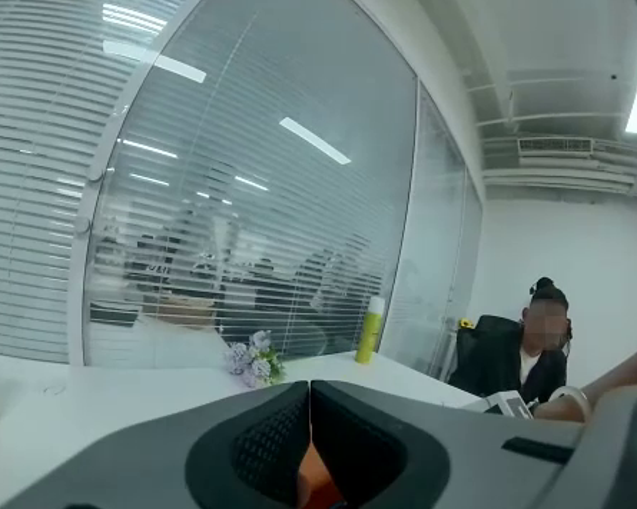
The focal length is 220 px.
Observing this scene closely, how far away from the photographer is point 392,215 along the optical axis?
3.061 feet

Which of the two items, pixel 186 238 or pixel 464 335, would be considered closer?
pixel 186 238

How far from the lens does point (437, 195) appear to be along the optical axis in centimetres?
129.6

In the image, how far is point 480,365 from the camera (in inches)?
33.00

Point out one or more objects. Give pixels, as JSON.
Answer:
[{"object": "seated person", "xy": [537, 345]}]

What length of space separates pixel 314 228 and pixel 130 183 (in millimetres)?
474

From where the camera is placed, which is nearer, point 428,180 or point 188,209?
point 188,209

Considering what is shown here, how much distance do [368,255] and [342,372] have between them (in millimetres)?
445

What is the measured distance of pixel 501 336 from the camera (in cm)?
81.7

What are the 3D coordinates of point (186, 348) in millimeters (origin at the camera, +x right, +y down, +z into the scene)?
(-299, 209, 409)

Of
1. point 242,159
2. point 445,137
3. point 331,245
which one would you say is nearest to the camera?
point 242,159

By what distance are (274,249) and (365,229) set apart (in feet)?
1.295

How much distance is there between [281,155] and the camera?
55.4 centimetres

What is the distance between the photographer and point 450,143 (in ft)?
4.897

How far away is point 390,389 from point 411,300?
0.701 metres

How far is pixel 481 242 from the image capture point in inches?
99.56

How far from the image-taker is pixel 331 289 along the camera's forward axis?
715mm

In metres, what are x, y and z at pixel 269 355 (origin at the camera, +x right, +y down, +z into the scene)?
(-0.114, 0.237, 0.465)
